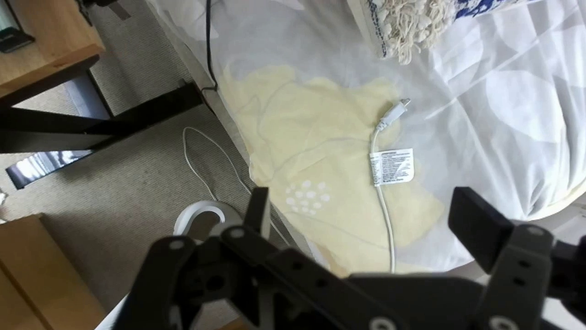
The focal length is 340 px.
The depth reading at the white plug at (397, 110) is 20.0in.
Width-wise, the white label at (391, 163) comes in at 2.7in.
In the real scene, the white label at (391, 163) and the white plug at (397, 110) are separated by 3.2in, point to point.
